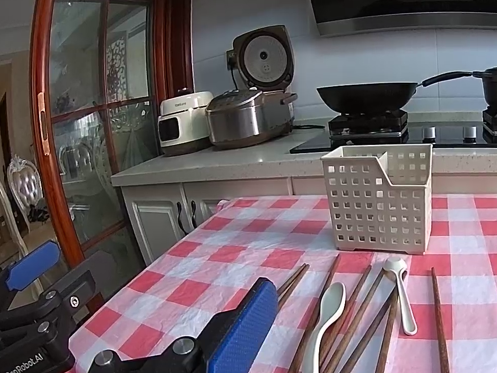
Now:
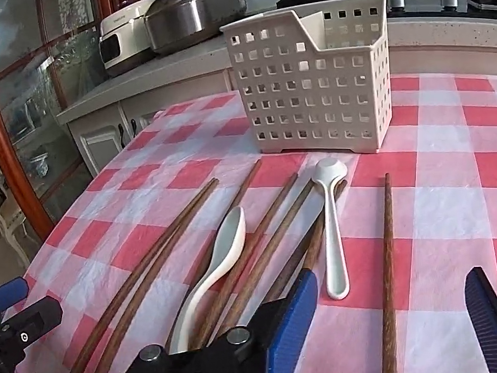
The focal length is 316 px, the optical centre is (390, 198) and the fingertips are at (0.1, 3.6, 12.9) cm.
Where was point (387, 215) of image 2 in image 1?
[435, 292]
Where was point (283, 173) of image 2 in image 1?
[359, 264]
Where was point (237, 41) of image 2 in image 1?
[333, 170]
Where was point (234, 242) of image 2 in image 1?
[340, 305]
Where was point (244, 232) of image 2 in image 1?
[344, 300]
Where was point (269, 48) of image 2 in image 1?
[356, 179]
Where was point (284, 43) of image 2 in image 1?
[367, 177]
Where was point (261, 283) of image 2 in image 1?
[358, 328]
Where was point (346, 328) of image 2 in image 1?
[417, 349]
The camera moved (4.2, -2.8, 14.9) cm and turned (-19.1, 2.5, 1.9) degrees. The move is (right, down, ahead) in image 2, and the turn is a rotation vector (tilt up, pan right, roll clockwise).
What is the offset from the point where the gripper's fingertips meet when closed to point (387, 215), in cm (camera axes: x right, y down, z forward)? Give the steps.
Match in image 1: (435, 292)
Lens distortion: too large to triangulate
Depth ≈ 23.5 cm
Right of the camera = (x - centre x) * depth / focal length = (387 - 390) * 23.5 / 316 = -0.2 cm
Down from the camera = (y - centre y) * depth / focal length = (215 - 198) * 23.5 / 316 = 1.3 cm
From the fingertips = (right, down, depth) - fingertips = (-0.2, 1.3, 23.5) - (0.1, 3.6, 12.9) = (-0.3, -2.3, 10.6) cm
Would the fingertips close on that exact spot? no
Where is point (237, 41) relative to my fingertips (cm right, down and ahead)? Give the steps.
Match in image 1: (333, 170)
Lens distortion: too large to triangulate
Depth ≈ 24.5 cm
Right of the camera ≈ -14.3 cm
Down from the camera ≈ -14.7 cm
From the fingertips = (right, down, depth) - fingertips = (-14.3, -14.7, 24.5) - (0.1, 3.6, 12.9) = (-14.4, -18.3, 11.6) cm
Would the fingertips close on that exact spot? no
